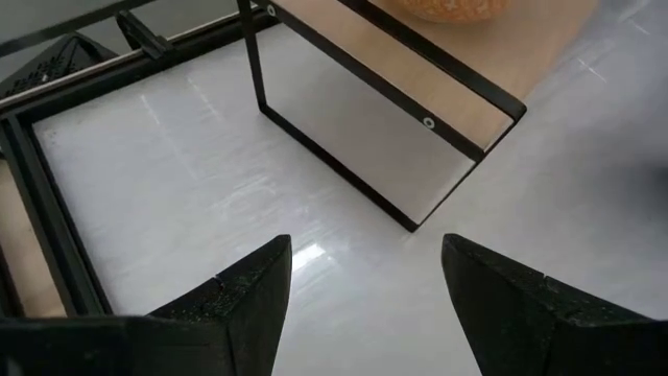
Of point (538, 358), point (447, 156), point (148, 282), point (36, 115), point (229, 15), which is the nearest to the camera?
point (538, 358)

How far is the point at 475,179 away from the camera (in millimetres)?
348

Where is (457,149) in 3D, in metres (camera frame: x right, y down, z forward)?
(0.072, -0.025, 0.201)

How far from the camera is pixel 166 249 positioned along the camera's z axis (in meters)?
0.29

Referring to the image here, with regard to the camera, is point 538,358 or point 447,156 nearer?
point 538,358

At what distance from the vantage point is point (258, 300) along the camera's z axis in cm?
7.3

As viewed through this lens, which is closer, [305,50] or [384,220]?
[384,220]

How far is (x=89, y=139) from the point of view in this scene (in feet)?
1.08

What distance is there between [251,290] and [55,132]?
37.5 cm

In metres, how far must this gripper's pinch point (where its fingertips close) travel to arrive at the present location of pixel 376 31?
0.15

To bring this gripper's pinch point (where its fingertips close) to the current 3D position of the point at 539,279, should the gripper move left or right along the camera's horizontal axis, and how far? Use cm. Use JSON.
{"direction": "right", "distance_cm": 3.4}

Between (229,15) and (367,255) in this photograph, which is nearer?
(367,255)

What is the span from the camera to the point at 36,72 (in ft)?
2.25

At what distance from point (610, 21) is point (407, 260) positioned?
1.541 feet

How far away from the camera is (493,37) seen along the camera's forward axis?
8.79 inches

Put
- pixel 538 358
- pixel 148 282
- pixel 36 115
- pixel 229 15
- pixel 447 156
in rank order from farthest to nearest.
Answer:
pixel 229 15 > pixel 36 115 > pixel 148 282 > pixel 447 156 > pixel 538 358

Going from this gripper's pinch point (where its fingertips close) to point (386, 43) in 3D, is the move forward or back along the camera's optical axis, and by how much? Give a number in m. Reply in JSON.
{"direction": "forward", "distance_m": 0.090}

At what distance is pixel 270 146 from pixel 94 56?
644 mm

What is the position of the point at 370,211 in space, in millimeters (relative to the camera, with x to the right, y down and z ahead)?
(31, 19, 322)

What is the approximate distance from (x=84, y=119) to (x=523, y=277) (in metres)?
0.41

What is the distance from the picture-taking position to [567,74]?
1.383 ft

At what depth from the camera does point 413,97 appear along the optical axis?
0.20 m

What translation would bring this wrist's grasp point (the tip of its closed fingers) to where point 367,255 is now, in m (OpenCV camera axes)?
(0.018, 0.038, 0.196)

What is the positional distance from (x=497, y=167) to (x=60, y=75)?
0.81 metres

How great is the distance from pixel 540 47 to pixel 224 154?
27.7 centimetres

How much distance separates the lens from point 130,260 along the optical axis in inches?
11.24

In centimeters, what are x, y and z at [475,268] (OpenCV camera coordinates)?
(3.5, 1.9, 8.5)
